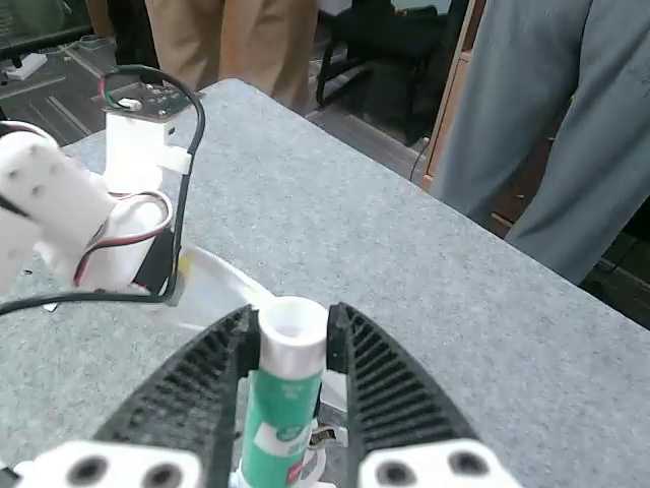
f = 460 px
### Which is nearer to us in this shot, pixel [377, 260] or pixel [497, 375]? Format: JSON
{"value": "pixel [497, 375]"}

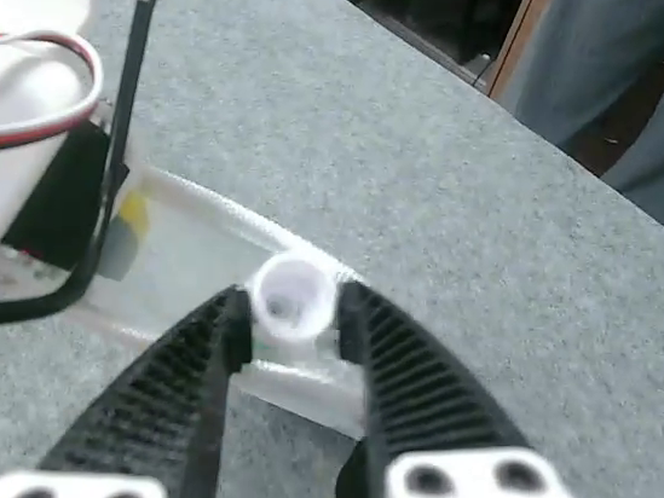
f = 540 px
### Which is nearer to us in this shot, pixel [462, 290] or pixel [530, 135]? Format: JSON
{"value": "pixel [462, 290]"}

